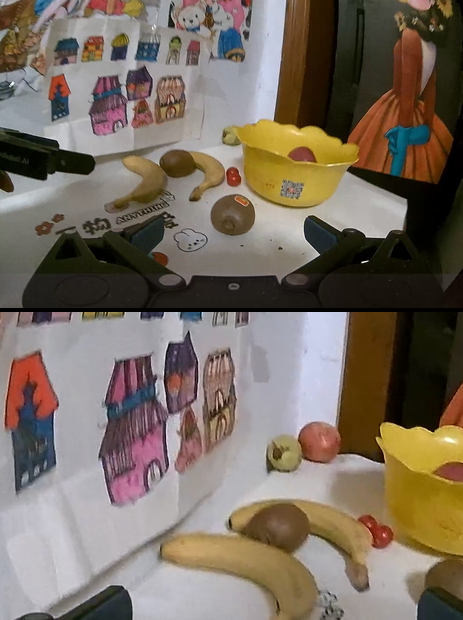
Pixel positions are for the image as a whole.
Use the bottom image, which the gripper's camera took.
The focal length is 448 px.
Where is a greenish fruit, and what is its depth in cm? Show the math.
Position in the image: (285, 453)
Edges: (282, 435), (285, 472)
Size in pixels = √((285 − 282)² + (472 − 435)²) = 37 px
Actual size ≈ 5.4 cm
Depth = focal length × actual size ÷ size in pixels = 448 × 5.4 ÷ 37 = 65.4 cm
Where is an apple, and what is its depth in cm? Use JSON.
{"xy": [319, 441], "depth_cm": 68.3}
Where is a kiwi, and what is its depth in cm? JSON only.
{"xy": [277, 525], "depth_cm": 41.4}
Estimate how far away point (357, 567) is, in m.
0.40
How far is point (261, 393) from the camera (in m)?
0.58
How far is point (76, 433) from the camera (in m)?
0.28
